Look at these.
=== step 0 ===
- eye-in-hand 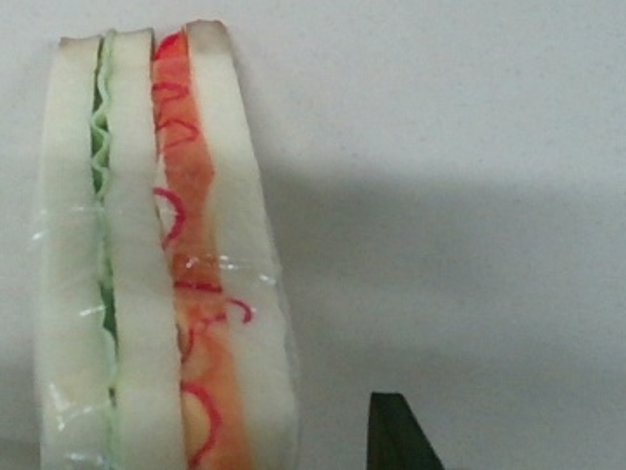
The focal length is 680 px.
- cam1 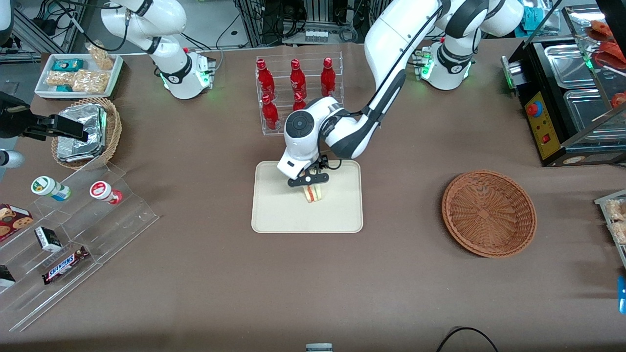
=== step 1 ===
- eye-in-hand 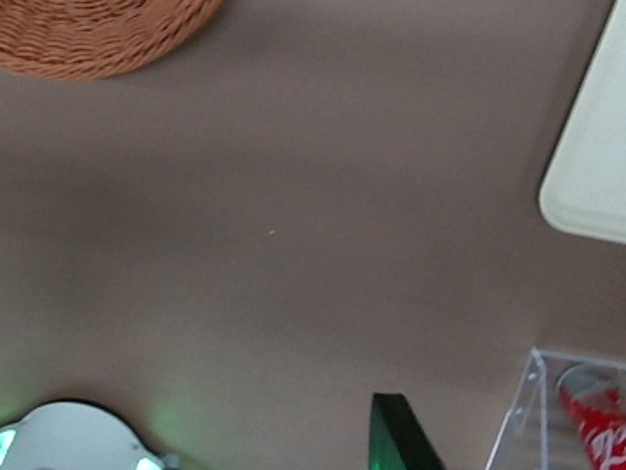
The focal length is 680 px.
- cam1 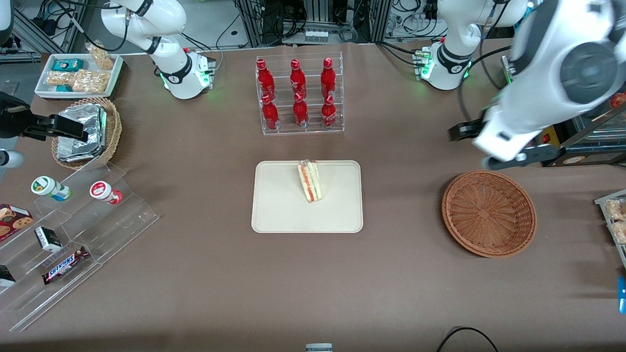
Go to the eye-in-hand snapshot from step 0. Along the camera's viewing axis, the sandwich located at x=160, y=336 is 12.1 cm out.
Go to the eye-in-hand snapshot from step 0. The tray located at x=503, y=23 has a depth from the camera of 19.1 cm.
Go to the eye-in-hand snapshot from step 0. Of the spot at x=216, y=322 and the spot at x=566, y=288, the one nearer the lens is the spot at x=216, y=322.
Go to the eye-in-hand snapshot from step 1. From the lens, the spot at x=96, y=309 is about 65.3 cm away.
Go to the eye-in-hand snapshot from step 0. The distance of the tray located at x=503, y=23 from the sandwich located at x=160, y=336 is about 13.1 cm.
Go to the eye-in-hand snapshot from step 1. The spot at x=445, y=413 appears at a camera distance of 69.8 cm.
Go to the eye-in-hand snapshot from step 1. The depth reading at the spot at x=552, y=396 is 66.2 cm.
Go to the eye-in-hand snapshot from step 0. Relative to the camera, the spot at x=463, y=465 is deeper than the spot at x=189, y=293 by 10.6 cm.
